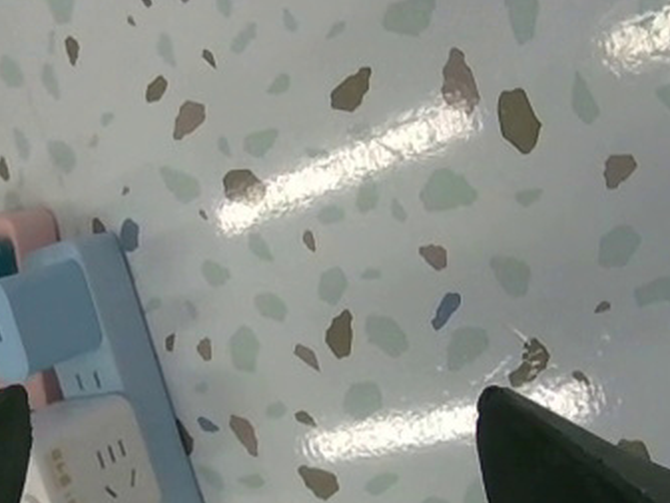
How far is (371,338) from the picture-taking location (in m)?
0.30

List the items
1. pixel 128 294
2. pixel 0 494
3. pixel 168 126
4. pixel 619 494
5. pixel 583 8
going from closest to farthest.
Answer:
pixel 619 494 < pixel 0 494 < pixel 583 8 < pixel 168 126 < pixel 128 294

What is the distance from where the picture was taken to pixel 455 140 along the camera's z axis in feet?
0.89

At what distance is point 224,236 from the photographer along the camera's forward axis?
0.33m

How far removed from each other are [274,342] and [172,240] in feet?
0.21

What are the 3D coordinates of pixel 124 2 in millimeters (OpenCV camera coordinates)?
(-89, -104, 329)

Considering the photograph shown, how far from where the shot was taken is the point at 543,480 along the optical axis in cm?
11.5

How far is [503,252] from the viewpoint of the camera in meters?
0.27

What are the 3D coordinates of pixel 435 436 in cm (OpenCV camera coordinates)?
(3.8, 7.0, 29.7)

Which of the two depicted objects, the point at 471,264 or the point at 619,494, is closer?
the point at 619,494

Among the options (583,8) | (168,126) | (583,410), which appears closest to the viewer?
(583,8)

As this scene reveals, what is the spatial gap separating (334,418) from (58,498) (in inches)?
4.51

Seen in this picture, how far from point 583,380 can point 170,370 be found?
0.612 ft

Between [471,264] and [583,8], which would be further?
[471,264]

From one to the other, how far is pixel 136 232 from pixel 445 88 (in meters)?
0.16

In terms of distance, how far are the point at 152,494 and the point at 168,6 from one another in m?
0.21

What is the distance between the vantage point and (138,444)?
13.18 inches

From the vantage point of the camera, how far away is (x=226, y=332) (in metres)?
0.34

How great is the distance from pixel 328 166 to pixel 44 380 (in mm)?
184

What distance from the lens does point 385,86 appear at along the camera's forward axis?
27.9 cm

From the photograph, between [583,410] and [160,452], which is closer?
[583,410]

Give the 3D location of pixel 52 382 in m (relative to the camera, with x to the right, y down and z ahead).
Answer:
(-0.140, 0.065, 0.374)

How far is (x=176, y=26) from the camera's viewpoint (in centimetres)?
31.9
